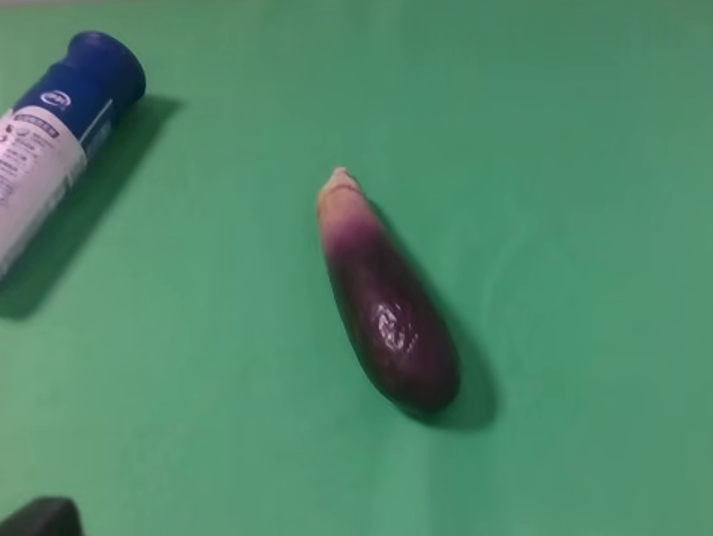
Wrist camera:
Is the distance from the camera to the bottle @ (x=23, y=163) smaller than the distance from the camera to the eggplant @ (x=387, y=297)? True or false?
False.
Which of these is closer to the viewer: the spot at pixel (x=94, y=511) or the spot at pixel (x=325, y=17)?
The spot at pixel (x=94, y=511).
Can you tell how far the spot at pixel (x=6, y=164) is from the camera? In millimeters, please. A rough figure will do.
466 mm.
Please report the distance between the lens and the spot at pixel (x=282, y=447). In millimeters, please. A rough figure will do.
397 mm.
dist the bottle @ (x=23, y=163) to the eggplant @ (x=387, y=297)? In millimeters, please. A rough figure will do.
204 mm.
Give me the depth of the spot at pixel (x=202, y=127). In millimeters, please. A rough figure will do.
553 mm.
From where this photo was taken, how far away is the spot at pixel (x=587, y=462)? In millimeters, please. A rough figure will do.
380 mm.
